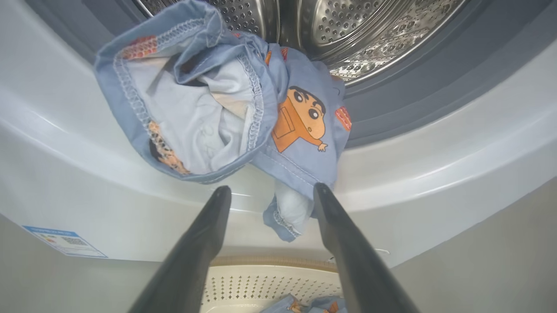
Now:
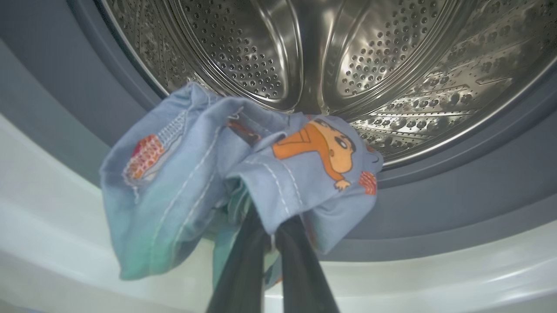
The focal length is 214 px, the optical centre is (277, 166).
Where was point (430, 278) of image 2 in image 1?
[375, 174]
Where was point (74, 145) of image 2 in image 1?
[84, 33]
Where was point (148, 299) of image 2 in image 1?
[146, 193]
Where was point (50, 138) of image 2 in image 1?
[65, 24]
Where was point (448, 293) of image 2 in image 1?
[389, 186]
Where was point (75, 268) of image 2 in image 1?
[83, 159]
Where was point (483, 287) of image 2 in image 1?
[416, 179]
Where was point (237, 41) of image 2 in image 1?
out of view
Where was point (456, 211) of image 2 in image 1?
[388, 106]
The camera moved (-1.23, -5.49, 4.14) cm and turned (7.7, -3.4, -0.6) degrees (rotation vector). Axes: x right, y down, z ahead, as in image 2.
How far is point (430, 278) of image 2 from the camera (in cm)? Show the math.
In image 1: (375, 174)
Lens distortion: small
With the camera's turn undone = (375, 174) rotated by (-7.7, 3.4, 0.6) degrees = (392, 205)
Parallax in y = 205 - 278 = -73 px
Pixels from centre = 205 - 166 = 39 px
Depth = (focal length * move down - pixels from centre * move ahead) / parallax = (214 * (-5.49) - 39 * 4.14) / (-73) = (-1174.86 - 161.46) / (-73) = -1336.32 / (-73) = 18.3 cm
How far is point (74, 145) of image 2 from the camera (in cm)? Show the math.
In image 1: (84, 33)
Lens distortion: too large to triangulate
Estimated depth ≈ 9.8 cm
